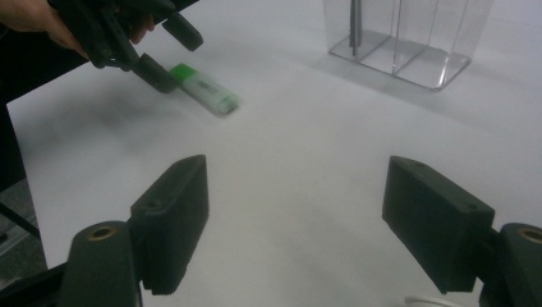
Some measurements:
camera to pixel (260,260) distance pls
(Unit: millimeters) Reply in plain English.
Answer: The distance from the camera to pixel (260,260) is 178 millimeters.
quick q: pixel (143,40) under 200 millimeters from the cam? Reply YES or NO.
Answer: NO.
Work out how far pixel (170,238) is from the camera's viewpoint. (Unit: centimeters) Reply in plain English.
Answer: Measured from the camera, pixel (170,238) is 6.7 centimeters away.
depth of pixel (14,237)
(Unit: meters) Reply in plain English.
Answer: In camera coordinates, pixel (14,237) has a depth of 1.088 meters.
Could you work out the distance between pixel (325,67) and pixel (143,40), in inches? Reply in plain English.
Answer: The 3D distance between pixel (325,67) and pixel (143,40) comes to 12.5 inches.
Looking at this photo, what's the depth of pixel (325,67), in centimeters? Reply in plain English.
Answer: The camera is separated from pixel (325,67) by 29.3 centimeters.
